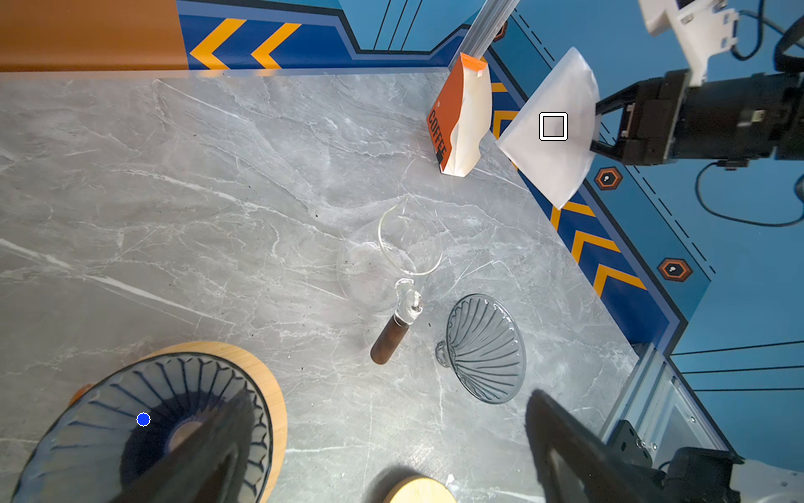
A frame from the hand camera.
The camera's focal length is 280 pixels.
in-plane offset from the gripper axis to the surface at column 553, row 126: Right by 18 centimeters, up by 6 centimeters.
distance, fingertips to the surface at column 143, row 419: 17 centimeters.
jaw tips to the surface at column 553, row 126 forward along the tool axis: 27 centimeters.
